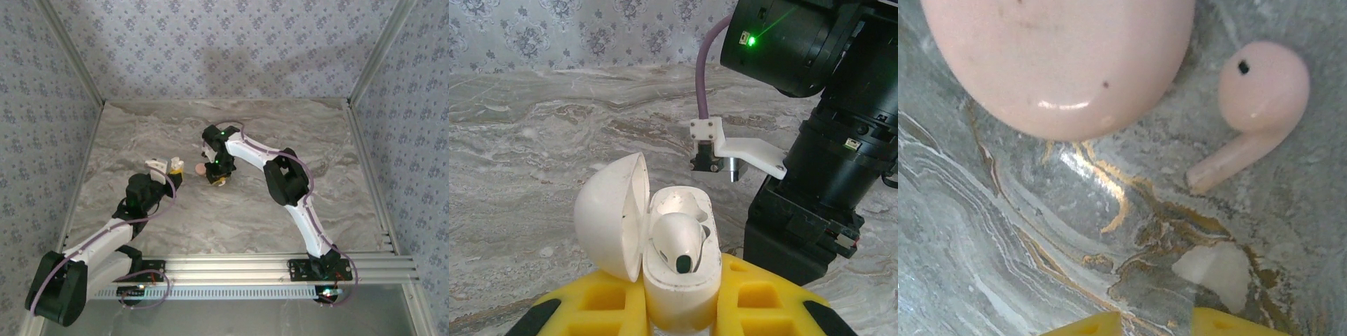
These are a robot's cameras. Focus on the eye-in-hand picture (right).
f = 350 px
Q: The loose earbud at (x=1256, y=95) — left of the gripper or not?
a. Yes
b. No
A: b
